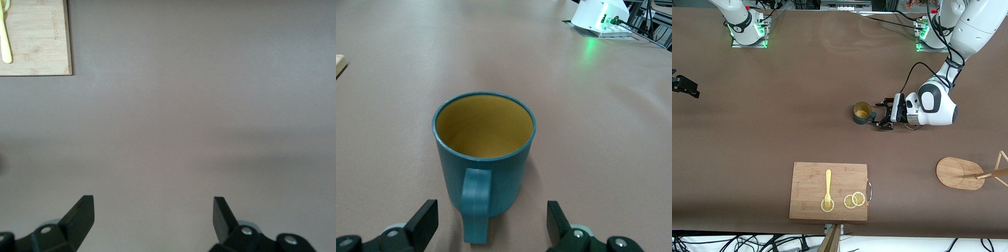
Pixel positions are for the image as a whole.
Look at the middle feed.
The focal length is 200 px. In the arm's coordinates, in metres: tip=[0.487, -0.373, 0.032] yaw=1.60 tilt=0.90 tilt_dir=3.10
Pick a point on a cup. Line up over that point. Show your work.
Cup: pixel (482, 152)
Spot straight below the gripper: (492, 205)
Offset right in the picture ~ -0.013 m
Offset up in the picture ~ 0.073 m
Picture right, in the arm's axes = (cos(yaw), sin(yaw)) = (cos(1.60), sin(1.60)) = (-0.029, 1.000)
Picture up, in the arm's axes = (-sin(yaw), cos(yaw)) = (-1.000, -0.029)
Move = offset right * picture right + offset up * picture up = -0.013 * (-0.029, 1.000) + 0.073 * (-1.000, -0.029) = (-0.073, -0.015) m
New position = tip + move = (0.487, -0.373) + (-0.073, -0.015) = (0.414, -0.388) m
Length of the move = sqrt((-0.073)**2 + (-0.015)**2) = 0.075 m
Lined up before the move (within 0.02 m)? 0.075 >= 0.02, so no
